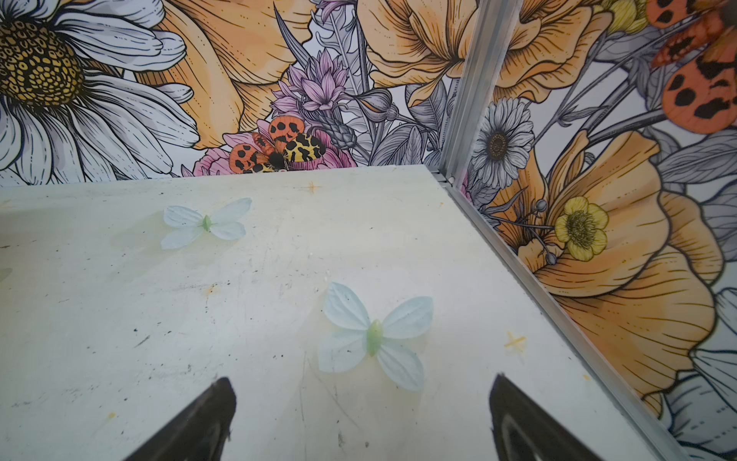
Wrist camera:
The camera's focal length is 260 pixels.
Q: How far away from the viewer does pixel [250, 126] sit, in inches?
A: 14.7 in
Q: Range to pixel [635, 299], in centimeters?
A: 24.0 cm
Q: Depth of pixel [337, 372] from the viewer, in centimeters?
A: 20.0 cm
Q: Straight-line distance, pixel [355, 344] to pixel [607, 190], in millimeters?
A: 282 mm
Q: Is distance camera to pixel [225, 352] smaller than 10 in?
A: Yep
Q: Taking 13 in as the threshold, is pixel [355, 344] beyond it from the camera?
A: Nope
